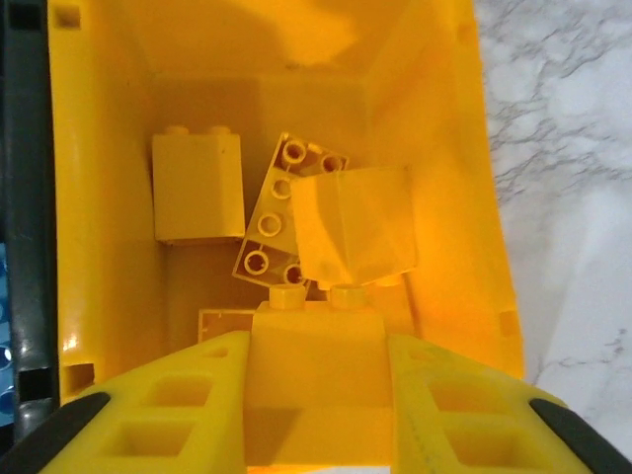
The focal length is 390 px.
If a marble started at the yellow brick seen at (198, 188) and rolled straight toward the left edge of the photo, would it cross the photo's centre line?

No

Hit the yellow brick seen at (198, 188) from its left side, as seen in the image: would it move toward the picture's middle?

Yes

